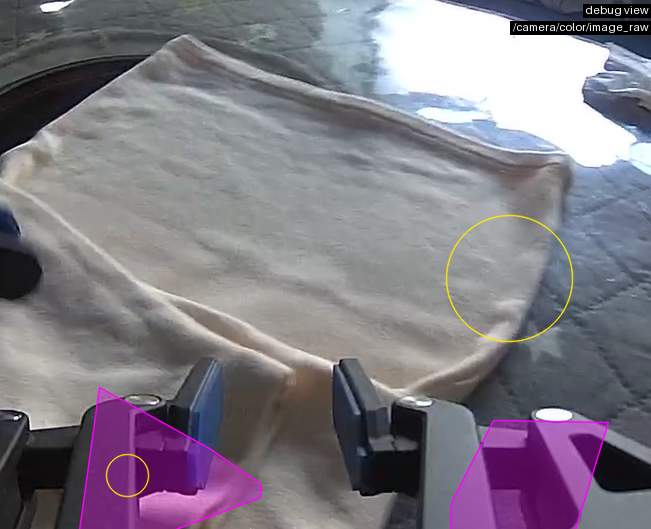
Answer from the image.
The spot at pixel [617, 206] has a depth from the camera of 351 millimeters.
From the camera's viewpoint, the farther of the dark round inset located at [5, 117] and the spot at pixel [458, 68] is the spot at pixel [458, 68].
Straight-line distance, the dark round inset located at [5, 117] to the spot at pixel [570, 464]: 394 millimeters.
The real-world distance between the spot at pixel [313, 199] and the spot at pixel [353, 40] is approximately 212 millimeters.
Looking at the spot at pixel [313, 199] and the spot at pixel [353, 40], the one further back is the spot at pixel [353, 40].
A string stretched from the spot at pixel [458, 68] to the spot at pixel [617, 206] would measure 175 millimeters.
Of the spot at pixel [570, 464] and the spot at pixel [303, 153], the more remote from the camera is the spot at pixel [303, 153].
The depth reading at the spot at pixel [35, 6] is 489 millimeters.
